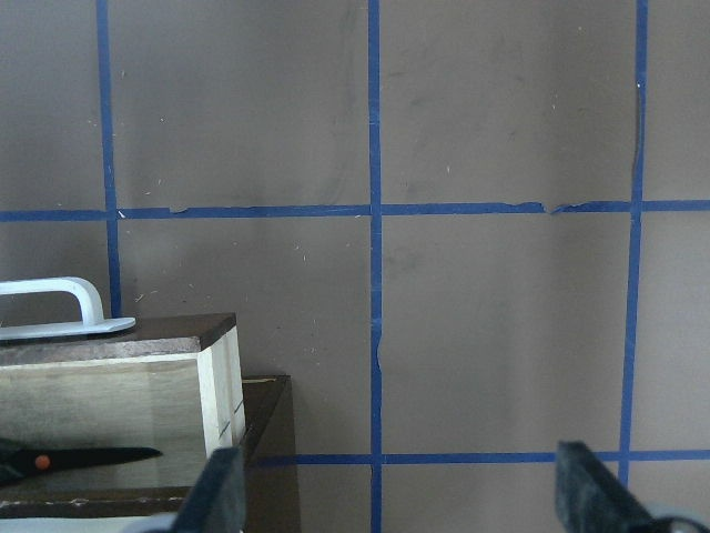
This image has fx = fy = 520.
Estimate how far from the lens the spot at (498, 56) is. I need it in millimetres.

454 millimetres.

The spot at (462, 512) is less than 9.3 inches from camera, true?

nope

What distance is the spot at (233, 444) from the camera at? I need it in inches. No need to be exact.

Somewhere near 13 inches.

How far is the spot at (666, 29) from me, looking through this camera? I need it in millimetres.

Roughly 450 millimetres.

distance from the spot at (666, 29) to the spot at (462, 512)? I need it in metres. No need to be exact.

I get 0.48 metres.

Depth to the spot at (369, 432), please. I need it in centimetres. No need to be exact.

The depth is 49 centimetres.

